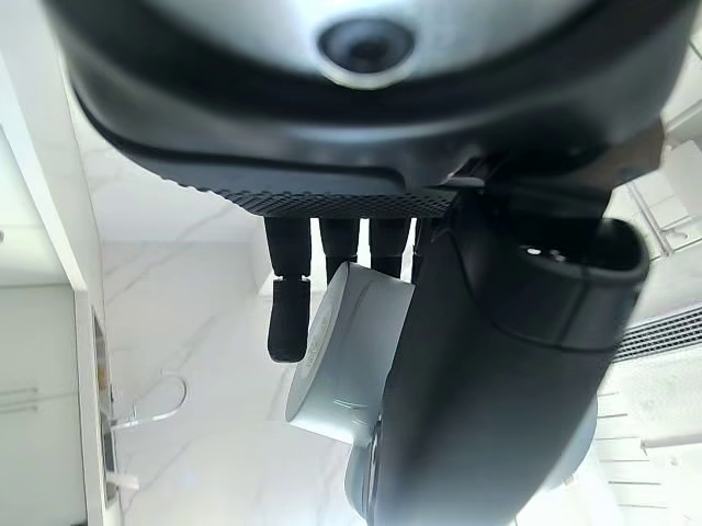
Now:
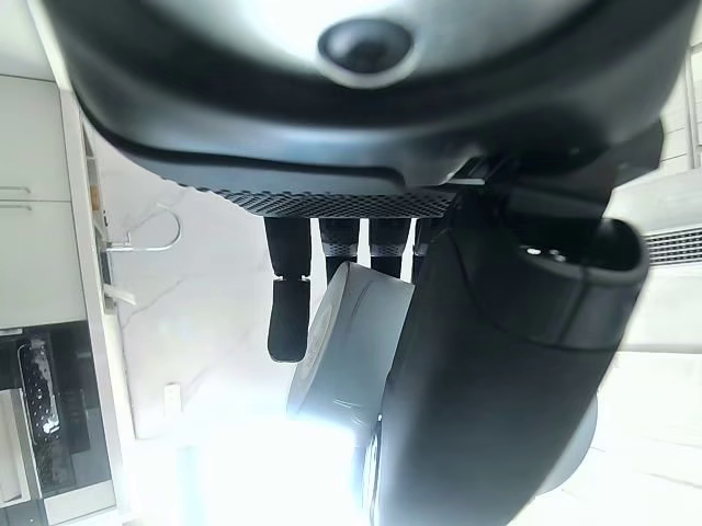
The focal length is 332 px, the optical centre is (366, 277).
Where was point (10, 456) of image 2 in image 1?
out of view
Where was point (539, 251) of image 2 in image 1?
on the gripper
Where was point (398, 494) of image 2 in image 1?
moved
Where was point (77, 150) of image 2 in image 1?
[87, 340]
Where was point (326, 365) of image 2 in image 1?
moved
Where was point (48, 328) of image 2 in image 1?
out of view
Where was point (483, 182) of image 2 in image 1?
on the gripper
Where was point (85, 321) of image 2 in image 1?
out of view
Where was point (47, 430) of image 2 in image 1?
out of view
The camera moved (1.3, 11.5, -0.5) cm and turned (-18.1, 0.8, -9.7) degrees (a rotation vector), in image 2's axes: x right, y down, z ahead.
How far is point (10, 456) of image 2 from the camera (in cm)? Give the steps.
Match in image 1: out of view, so can't triangulate
Estimated depth ~ 77.2 cm
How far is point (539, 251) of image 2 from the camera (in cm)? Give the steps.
Match in image 1: it moves with the camera, so can't triangulate
Estimated depth ~ 5.8 cm
